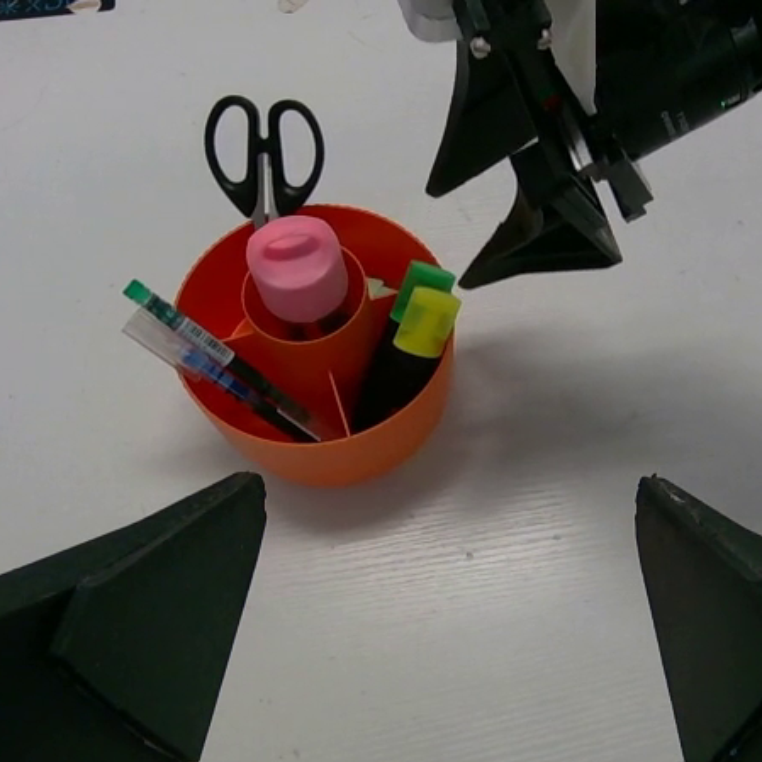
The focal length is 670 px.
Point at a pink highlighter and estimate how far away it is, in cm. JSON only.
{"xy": [292, 255], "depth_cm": 29.5}
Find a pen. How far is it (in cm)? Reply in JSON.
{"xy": [138, 292], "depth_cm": 31.1}
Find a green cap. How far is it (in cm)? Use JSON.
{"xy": [421, 275], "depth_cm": 34.5}
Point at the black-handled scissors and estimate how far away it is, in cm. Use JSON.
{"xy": [248, 194], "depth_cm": 36.4}
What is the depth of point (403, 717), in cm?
36.3
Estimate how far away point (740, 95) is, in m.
0.244
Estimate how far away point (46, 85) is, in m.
0.540
